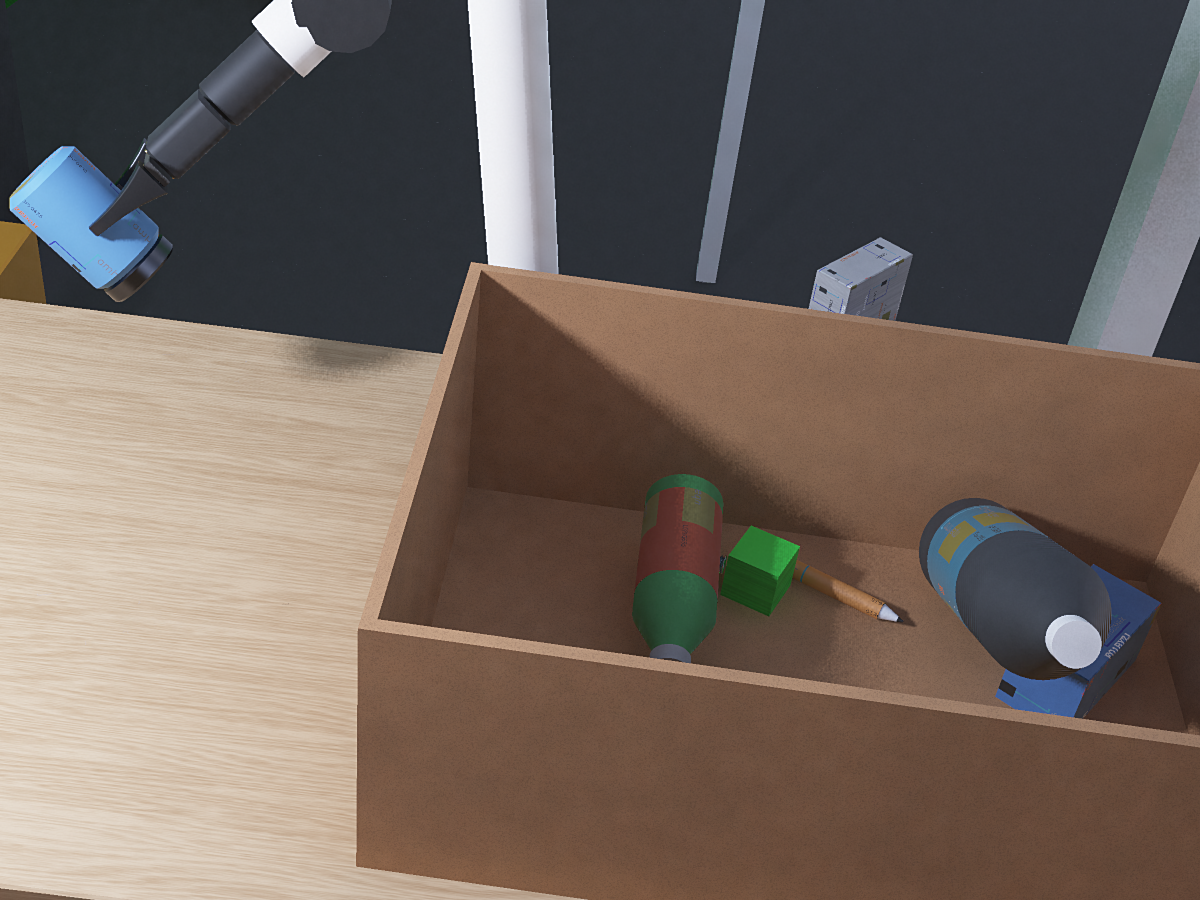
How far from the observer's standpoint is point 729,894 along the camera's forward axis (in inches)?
38.57

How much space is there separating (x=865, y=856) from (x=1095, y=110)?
11.935 feet

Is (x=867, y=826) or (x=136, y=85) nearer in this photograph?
(x=867, y=826)

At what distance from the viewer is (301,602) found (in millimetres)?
1181

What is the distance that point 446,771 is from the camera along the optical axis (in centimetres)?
93.1

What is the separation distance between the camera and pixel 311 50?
3.804 ft

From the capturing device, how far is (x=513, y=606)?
47.12 inches

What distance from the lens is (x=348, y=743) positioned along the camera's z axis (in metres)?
1.078

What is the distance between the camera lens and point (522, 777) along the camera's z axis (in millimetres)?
928

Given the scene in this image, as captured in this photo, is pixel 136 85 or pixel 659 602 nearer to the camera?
pixel 659 602

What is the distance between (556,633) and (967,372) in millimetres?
376

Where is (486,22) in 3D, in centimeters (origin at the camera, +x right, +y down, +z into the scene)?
(-8.0, -30.3, 108.4)

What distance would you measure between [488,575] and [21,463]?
0.405 m

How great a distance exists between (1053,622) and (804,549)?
1.156ft

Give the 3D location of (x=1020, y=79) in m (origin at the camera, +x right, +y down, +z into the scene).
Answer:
(1.177, -1.037, 4.286)

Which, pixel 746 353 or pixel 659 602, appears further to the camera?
pixel 746 353

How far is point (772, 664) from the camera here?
1.177m

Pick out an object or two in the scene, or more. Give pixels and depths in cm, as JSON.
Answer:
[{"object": "bottle", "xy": [1016, 589], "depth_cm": 99.3}, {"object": "cube", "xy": [759, 570], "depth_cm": 119.7}]
